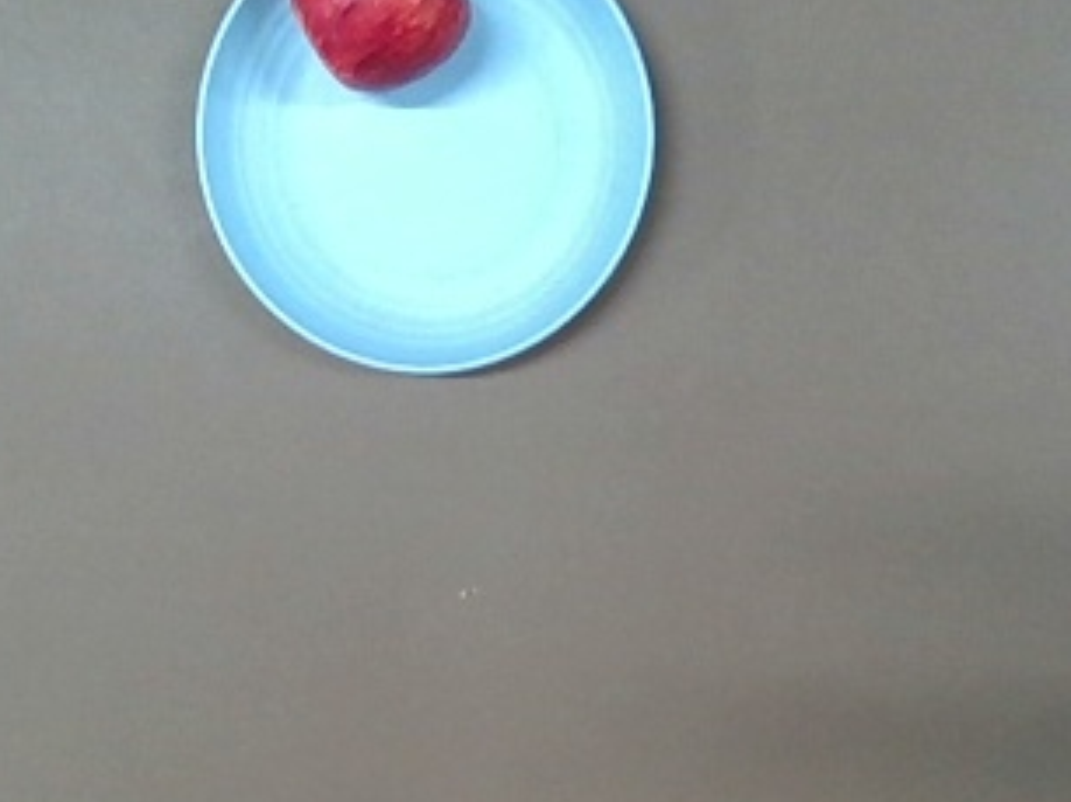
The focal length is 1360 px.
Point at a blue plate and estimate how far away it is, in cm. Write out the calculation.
Location: (432, 222)
Edges: (214, 225), (638, 52)
Apparent span = √((638 − 214)² + (225 − 52)²) = 458 px
Physical span ≈ 19.8 cm
Depth = focal length × physical span ÷ apparent span = 1360 × 19.8 ÷ 458 = 58.8 cm
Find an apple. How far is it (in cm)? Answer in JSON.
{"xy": [379, 1], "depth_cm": 52.8}
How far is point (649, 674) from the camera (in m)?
0.64
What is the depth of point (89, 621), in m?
0.66
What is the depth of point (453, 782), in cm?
66.0
